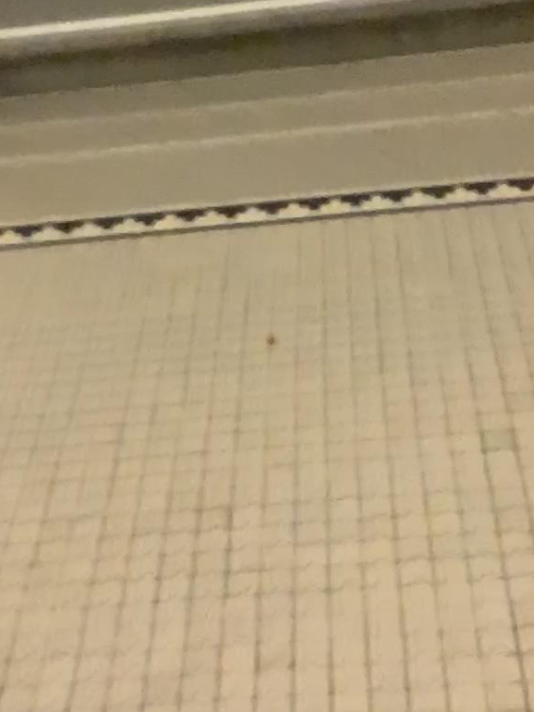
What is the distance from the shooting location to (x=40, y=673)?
185 cm

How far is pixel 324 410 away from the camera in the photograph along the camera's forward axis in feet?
7.40

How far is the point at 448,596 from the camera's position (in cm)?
188

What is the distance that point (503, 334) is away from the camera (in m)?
2.37

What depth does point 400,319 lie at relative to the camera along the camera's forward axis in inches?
95.9

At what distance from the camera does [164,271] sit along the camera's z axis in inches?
104

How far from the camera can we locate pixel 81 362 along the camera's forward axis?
2447 millimetres

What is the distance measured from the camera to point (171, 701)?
5.85ft

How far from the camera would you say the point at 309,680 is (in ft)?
5.87
